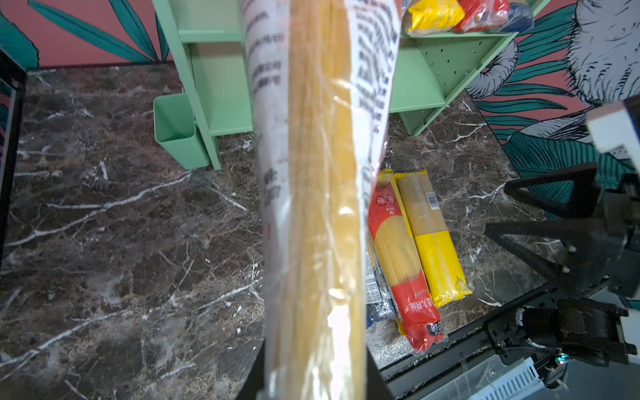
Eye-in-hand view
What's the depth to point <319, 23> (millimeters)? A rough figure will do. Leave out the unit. 63
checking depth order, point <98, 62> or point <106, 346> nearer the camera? point <106, 346>
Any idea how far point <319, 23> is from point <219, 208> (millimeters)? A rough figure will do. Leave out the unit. 427
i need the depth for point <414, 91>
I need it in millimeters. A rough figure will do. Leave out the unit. 484
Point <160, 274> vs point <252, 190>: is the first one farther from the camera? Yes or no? No.
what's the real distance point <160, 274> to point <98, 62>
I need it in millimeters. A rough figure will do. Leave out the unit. 498
